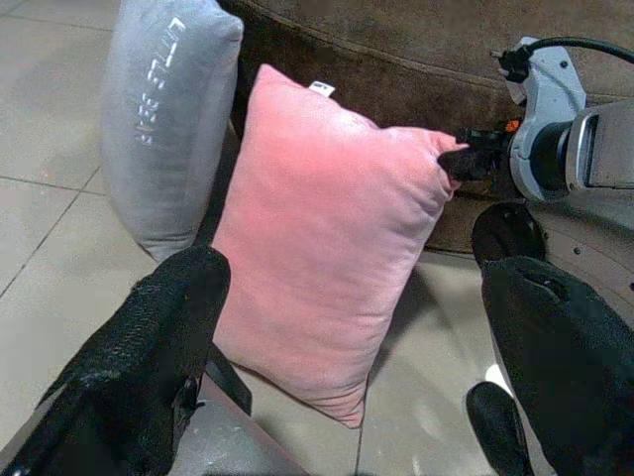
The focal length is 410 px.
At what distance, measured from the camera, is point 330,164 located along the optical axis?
1.340 ft

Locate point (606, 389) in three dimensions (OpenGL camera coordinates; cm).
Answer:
(4.4, -2.4, -6.3)

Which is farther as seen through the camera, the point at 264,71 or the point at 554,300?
the point at 264,71

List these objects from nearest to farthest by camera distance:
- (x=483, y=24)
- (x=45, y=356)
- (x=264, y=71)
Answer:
(x=483, y=24) → (x=264, y=71) → (x=45, y=356)

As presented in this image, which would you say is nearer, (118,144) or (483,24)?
(483,24)

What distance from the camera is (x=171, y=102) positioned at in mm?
475

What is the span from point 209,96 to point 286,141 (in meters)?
0.129

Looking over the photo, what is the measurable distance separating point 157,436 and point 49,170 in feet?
2.956

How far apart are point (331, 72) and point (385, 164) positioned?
13.4 centimetres

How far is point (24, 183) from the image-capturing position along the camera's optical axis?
765mm

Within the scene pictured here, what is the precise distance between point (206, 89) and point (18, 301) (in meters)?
0.464

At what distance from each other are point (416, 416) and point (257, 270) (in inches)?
12.65

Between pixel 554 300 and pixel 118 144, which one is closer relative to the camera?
pixel 554 300

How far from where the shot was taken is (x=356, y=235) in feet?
1.385

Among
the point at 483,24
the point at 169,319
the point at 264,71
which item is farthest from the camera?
the point at 264,71

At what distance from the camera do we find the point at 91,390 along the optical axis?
5.6 cm

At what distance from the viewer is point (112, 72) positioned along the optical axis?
51.5cm

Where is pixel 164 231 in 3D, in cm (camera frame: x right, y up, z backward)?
(-23.9, 0.9, -60.8)

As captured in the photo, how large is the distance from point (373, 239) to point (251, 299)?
0.173 meters

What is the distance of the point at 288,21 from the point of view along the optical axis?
1.436ft

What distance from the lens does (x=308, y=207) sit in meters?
0.427

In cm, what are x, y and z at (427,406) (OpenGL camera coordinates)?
(15.2, -24.6, -59.0)

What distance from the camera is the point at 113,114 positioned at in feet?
1.729
